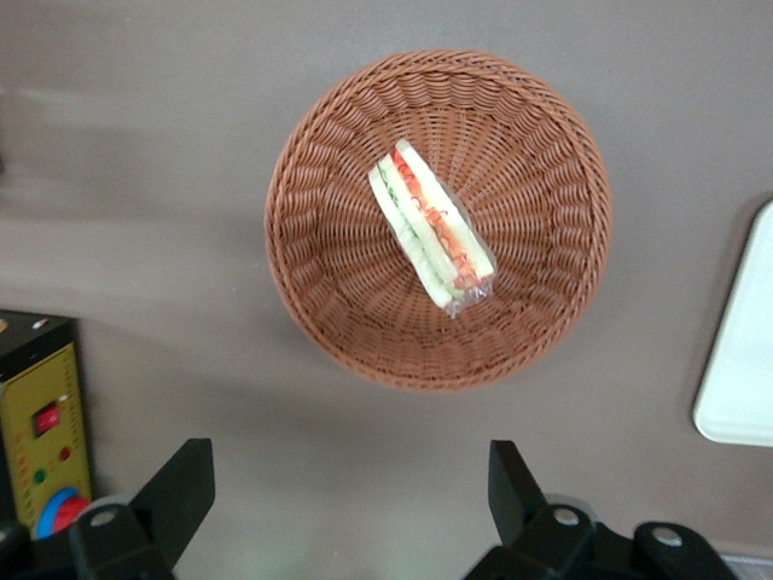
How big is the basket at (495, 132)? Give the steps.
Physical span ≈ 28.9 cm
Edges: (265, 221), (610, 221)
Apparent span = 610 - 265 = 345 px
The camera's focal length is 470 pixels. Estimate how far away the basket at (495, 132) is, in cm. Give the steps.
Distance from the camera = focal length * physical span / apparent span = 470 * 28.9 / 345 = 39.4 cm
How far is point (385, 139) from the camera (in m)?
0.414
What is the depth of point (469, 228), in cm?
34.3
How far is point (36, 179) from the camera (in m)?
0.452
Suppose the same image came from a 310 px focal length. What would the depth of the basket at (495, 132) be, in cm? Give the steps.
Distance from the camera = focal length * physical span / apparent span = 310 * 28.9 / 345 = 26.0 cm
